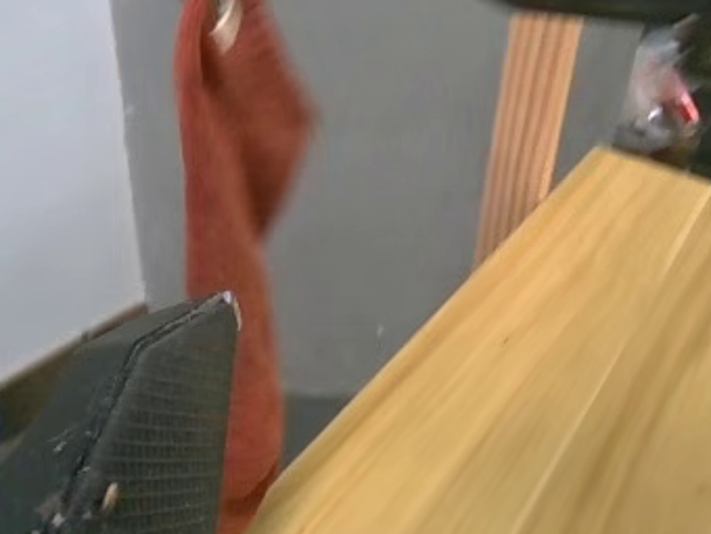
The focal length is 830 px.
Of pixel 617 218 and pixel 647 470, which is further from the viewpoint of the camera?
pixel 617 218

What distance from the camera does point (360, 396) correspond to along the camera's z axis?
0.38m

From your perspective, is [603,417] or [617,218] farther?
[617,218]

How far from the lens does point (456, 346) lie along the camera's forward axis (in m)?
0.41

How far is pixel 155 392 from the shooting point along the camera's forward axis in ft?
0.27

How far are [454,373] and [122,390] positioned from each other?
0.32 m

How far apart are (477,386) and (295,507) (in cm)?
10.7

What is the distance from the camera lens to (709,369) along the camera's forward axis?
1.330 feet

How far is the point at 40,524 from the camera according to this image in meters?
0.06

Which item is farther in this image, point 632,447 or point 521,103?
point 521,103

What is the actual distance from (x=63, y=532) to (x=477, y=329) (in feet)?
1.20

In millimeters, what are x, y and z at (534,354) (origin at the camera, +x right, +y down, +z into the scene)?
(89, 43, 406)

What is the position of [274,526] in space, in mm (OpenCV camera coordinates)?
(-29, 96, 315)

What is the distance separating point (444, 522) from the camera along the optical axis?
0.32m

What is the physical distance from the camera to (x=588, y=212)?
527 mm

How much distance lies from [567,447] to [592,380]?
0.161 feet

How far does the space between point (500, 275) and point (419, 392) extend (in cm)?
11.0

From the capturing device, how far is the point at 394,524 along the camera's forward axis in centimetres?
32.1

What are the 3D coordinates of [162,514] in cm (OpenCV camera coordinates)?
(-1.8, 2.3, 8.0)

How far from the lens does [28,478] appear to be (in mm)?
69

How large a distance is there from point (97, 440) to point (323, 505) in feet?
0.88
